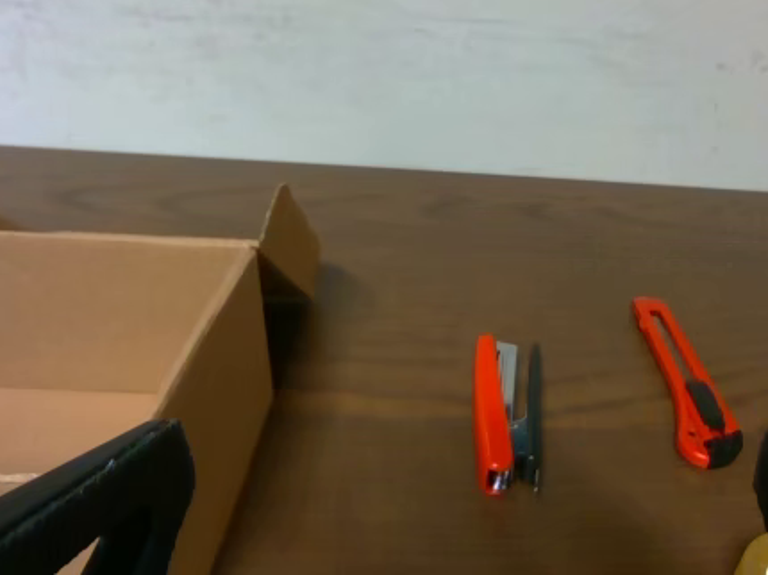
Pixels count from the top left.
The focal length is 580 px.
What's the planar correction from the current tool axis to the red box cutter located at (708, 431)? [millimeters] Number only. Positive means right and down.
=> +130, +148
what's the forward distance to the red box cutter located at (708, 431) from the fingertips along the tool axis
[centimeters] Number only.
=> 17.4
